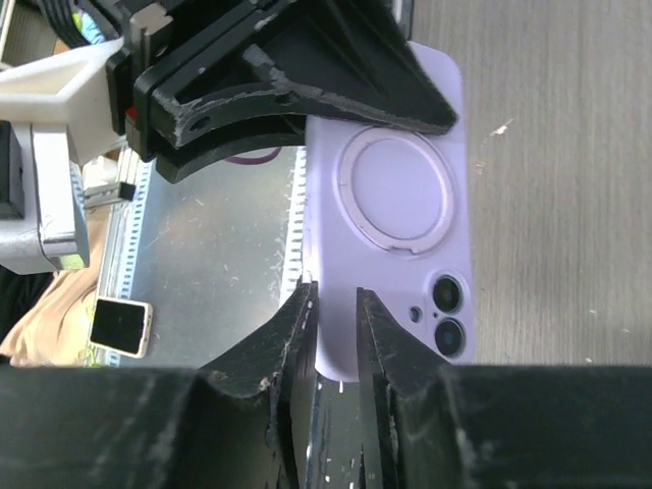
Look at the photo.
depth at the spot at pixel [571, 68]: 34.4 cm
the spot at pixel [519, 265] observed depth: 34.5 cm
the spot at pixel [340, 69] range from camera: 16.9 cm
